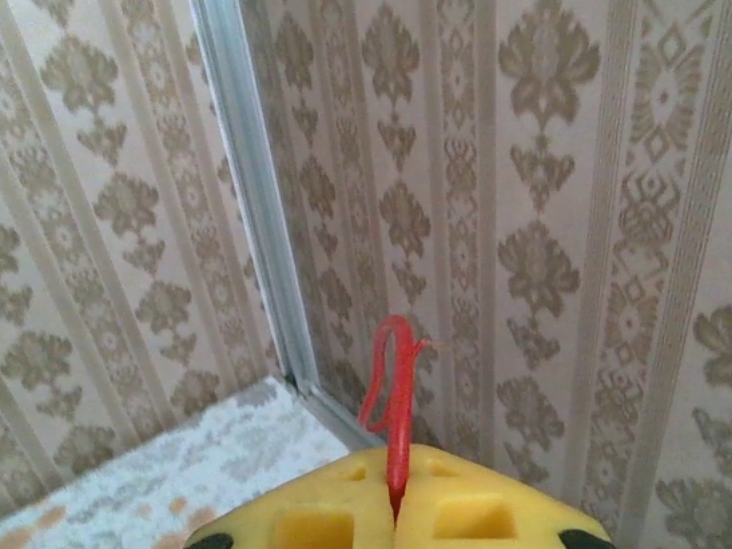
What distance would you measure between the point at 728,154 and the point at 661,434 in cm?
18.3

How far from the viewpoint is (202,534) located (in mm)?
65

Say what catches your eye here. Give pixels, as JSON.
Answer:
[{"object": "red cable", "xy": [394, 384]}]

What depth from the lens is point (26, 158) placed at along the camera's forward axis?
512 millimetres

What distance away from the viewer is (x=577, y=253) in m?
0.33

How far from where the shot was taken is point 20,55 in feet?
1.59

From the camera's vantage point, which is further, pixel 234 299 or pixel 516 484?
pixel 234 299

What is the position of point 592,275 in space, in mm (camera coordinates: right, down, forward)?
(143, 1, 322)

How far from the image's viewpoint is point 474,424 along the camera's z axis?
19.39 inches

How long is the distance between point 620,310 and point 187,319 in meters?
0.52

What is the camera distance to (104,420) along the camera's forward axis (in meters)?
0.65

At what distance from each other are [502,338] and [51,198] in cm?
46.3

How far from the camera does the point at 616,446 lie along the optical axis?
358mm

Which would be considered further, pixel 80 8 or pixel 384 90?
pixel 80 8

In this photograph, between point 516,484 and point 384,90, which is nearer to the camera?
point 516,484

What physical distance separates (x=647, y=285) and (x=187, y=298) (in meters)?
0.53

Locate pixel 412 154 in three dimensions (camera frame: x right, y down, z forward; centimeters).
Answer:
(3.7, -9.7, 41.9)

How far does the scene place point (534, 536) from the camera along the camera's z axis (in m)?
0.06
